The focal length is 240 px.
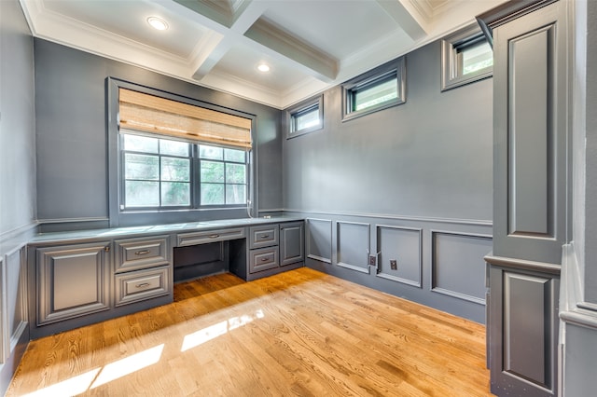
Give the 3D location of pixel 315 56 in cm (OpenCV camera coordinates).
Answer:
(22, -180, 306)

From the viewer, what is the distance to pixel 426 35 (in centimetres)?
242

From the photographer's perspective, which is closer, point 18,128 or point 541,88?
point 541,88

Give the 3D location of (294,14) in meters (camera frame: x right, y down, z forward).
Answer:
(-0.04, -1.83, 2.41)

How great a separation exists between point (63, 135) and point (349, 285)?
3.55 meters

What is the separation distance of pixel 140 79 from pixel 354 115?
2.65 metres

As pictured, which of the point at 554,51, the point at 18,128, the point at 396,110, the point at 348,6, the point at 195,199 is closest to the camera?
the point at 554,51

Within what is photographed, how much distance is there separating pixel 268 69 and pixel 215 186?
184 cm

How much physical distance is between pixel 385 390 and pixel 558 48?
204 cm

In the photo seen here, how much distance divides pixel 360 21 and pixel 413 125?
1205 millimetres

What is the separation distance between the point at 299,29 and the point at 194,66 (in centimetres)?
144

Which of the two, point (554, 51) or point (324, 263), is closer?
point (554, 51)

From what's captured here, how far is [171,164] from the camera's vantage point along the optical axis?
320 cm

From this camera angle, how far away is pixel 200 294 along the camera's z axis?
2857 millimetres

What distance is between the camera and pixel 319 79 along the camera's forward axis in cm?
341

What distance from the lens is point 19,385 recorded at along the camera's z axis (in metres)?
1.49

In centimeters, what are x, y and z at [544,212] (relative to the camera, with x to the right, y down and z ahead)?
(125, 7, 123)

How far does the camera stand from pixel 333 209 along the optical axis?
3.45 m

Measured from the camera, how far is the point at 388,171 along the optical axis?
9.23ft

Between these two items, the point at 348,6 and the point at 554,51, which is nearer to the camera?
the point at 554,51

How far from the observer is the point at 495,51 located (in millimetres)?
1369

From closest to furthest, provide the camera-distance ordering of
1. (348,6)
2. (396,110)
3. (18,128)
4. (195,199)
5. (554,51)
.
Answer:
(554,51), (18,128), (348,6), (396,110), (195,199)

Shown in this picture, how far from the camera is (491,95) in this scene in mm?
2076
